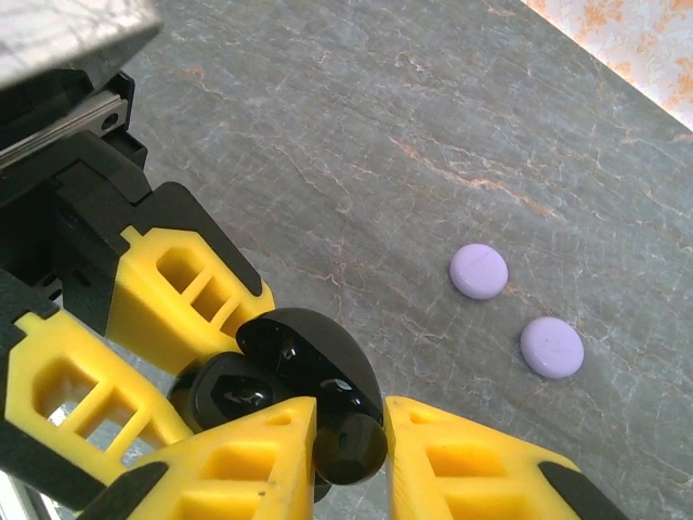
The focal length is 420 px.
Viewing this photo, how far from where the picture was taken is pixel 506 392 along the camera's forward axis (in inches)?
13.07

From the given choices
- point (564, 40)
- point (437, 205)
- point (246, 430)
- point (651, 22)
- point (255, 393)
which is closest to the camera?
point (246, 430)

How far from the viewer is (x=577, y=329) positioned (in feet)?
1.191

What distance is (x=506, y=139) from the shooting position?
0.453 m

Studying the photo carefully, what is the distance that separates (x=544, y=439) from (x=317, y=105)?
14.56 inches

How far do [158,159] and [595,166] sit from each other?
1.459 ft

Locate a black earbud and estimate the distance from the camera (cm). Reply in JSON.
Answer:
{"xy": [352, 446], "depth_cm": 8.2}

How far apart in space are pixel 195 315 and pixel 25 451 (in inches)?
1.62

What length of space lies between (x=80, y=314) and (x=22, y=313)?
55 millimetres

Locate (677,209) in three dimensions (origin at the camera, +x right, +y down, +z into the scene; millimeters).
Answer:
(341, -49, 437)

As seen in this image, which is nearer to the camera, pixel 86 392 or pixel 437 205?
pixel 86 392

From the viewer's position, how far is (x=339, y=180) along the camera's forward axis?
15.91 inches

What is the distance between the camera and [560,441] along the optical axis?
32.0 cm

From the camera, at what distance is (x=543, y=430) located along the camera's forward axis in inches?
12.70

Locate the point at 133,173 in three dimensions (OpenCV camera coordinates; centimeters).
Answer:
(-5.2, -2.0, 10.0)

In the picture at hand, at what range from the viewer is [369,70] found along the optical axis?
18.74 inches

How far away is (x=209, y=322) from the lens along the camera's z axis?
10.8 cm

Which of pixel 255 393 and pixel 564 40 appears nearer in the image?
pixel 255 393

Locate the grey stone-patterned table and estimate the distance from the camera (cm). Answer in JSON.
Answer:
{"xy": [357, 130], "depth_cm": 43.4}
